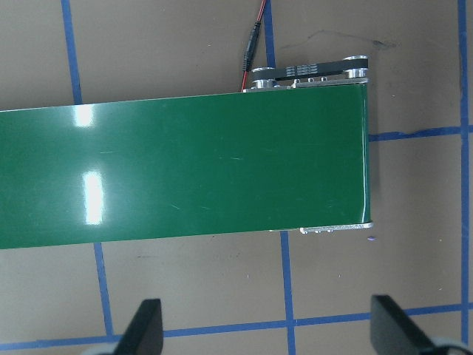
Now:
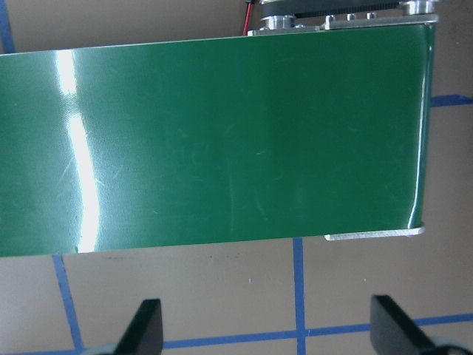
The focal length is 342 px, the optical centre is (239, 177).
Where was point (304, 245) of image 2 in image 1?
[290, 246]
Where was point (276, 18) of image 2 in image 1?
[262, 81]
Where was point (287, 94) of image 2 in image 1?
[270, 129]
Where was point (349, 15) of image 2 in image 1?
[309, 78]
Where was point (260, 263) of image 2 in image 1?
[256, 261]
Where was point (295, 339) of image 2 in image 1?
[285, 328]
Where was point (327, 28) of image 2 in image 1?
[294, 87]
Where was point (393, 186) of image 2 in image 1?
[347, 193]
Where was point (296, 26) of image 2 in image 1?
[275, 86]
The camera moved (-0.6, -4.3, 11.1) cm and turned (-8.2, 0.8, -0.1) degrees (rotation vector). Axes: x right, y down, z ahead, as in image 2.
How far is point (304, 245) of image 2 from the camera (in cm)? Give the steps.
In image 1: (290, 246)
Lens distortion: small
With the camera's turn undone = (290, 246) rotated by (8.2, -0.8, 0.1) degrees = (284, 196)
Disparity in y = 196 − 245 = -49 px
Pixels from centre = 196 − 177 = 19 px
Depth = (focal length × move down − pixels from centre × move ahead) / disparity = (342 × (-4.3) − 19 × 11.1) / (-49) = (-1470.6 − 210.9) / (-49) = -1681.5 / (-49) = 34.3 cm
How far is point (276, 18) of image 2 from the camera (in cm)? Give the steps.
In image 1: (262, 81)
Lens distortion: small
With the camera's turn undone = (262, 81) rotated by (8.2, -0.8, 0.1) degrees = (259, 26)
Disparity in x = 259 − 276 = -17 px
Pixels from centre = 259 − 239 = 20 px
Depth = (focal length × move right − pixels from centre × move ahead) / disparity = (342 × (-0.6) − 20 × 11.1) / (-17) = (-205.2 − 222) / (-17) = -427.2 / (-17) = 25.1 cm
